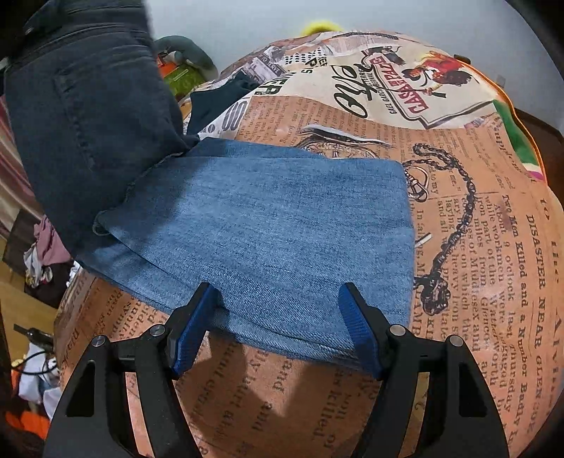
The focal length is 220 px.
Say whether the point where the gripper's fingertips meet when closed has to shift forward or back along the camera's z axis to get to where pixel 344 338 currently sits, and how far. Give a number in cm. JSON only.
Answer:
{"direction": "back", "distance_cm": 3.3}

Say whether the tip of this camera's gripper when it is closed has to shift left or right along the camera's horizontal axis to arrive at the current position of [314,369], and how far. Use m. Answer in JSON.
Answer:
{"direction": "right", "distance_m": 0.021}

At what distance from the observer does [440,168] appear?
6.99 inches

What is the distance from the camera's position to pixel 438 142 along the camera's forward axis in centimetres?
20.6

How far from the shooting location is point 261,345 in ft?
0.35

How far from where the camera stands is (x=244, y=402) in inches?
3.55

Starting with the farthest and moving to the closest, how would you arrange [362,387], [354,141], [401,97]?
[401,97], [354,141], [362,387]

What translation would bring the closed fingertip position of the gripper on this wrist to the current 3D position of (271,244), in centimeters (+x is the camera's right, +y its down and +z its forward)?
(-0.3, -3.0, 0.7)

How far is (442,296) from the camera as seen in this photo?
0.12m

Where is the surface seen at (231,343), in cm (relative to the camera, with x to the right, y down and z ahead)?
(-2.5, 6.3, 11.3)

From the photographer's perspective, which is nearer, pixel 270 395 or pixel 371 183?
pixel 270 395

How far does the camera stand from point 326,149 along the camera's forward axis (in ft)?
0.82

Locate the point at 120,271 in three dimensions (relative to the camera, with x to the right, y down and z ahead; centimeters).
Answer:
(-12.0, 2.9, 13.7)

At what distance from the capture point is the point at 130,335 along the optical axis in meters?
0.11

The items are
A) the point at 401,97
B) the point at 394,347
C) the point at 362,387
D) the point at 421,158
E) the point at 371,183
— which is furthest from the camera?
the point at 401,97

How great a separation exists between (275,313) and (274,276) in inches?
0.88

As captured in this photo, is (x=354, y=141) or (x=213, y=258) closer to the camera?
(x=213, y=258)

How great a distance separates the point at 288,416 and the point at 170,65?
182.5 centimetres

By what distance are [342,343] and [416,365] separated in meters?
0.05

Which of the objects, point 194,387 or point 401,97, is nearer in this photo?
point 194,387

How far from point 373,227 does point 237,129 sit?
0.844 ft

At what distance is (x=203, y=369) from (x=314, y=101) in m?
0.34

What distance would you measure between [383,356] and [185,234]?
139mm

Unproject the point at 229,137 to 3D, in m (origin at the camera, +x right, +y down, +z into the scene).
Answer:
(-0.069, -0.146, 0.302)

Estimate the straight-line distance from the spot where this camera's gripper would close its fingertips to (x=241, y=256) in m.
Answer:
0.03

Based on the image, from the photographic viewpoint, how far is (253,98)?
303mm

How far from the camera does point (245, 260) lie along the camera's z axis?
0.13 m
